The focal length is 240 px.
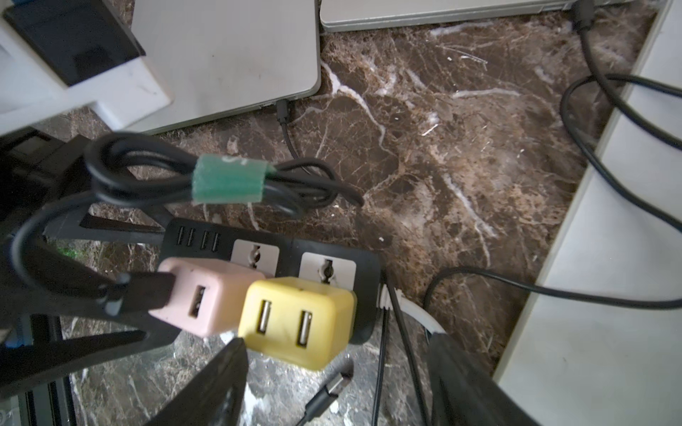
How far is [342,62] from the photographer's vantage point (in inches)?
7.73

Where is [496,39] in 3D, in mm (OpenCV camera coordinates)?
(111, -113, 168)

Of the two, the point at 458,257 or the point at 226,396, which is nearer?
the point at 226,396

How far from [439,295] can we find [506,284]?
0.038 metres

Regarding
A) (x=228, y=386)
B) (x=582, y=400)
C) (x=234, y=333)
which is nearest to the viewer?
(x=228, y=386)

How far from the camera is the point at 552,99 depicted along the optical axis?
153 mm

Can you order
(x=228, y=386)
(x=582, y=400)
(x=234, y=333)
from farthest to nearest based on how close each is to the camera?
(x=234, y=333) → (x=582, y=400) → (x=228, y=386)

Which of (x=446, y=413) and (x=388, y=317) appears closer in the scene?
(x=446, y=413)

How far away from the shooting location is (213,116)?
0.688 ft

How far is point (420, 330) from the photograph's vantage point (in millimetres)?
148

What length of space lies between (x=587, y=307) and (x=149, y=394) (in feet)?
0.975

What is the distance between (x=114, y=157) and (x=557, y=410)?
20.4cm

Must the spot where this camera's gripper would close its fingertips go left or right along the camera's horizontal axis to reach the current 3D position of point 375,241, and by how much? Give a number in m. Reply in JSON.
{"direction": "right", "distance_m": 0.025}

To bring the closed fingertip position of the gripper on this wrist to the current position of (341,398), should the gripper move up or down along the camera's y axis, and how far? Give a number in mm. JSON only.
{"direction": "down", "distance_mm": 61}

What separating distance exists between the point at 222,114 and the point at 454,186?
195 millimetres

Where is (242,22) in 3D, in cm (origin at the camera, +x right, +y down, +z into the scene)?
(-8.7, -15.9, 21.5)

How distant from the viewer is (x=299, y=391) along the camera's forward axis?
6.32 inches

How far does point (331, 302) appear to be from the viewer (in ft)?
0.313

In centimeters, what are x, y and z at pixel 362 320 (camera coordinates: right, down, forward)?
(1.2, 5.5, 12.9)

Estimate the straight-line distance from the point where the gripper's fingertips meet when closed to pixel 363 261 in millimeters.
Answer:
49

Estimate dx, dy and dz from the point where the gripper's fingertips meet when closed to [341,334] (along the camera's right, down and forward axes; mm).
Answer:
(0, -1, 9)

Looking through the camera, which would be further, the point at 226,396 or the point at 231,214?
the point at 231,214

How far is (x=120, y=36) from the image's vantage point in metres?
0.096

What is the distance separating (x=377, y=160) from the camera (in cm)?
17.5

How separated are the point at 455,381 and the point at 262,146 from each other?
19.1 centimetres

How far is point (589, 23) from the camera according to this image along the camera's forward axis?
0.144m

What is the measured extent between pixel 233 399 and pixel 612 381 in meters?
0.166
